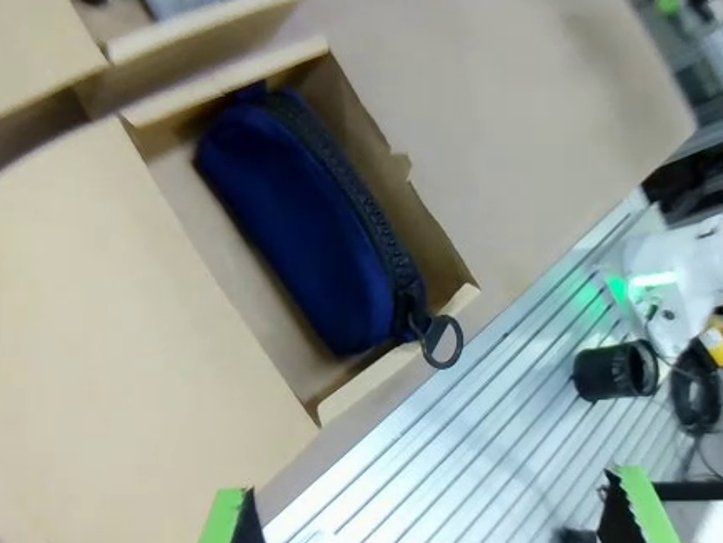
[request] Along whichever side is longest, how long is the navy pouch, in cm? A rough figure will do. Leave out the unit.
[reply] 22
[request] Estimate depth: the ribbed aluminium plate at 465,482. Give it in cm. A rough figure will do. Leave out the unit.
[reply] 73
